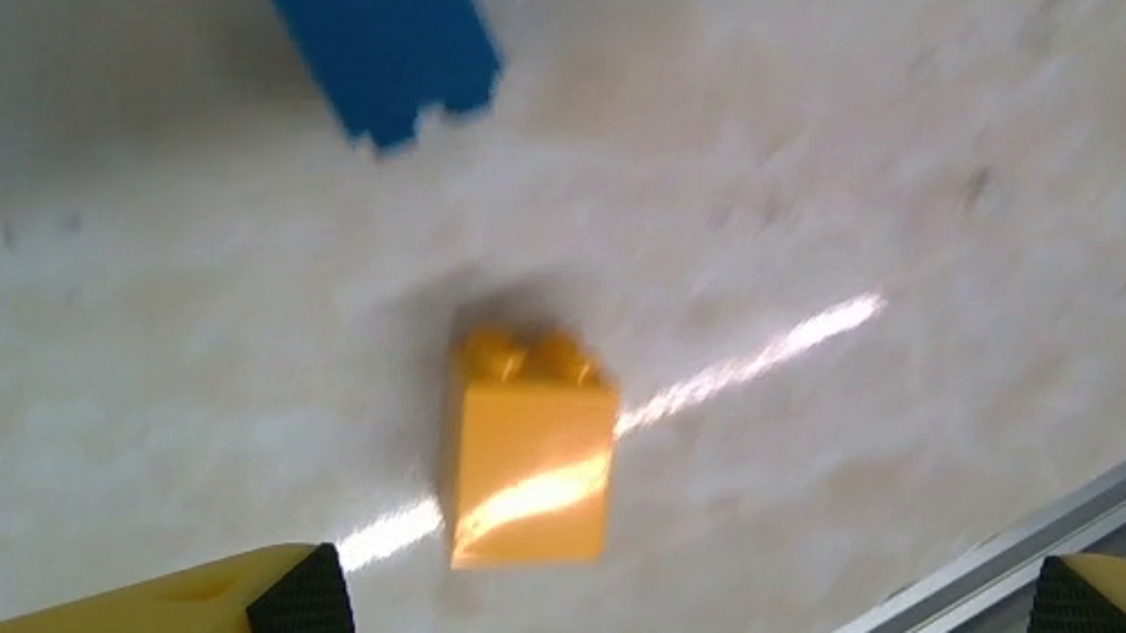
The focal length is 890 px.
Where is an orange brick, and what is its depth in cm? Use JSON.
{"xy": [530, 451], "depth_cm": 17.9}
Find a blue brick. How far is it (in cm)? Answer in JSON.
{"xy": [378, 7], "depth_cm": 15.6}
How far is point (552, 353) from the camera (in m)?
0.198
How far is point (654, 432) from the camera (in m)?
0.223
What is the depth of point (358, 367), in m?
0.195
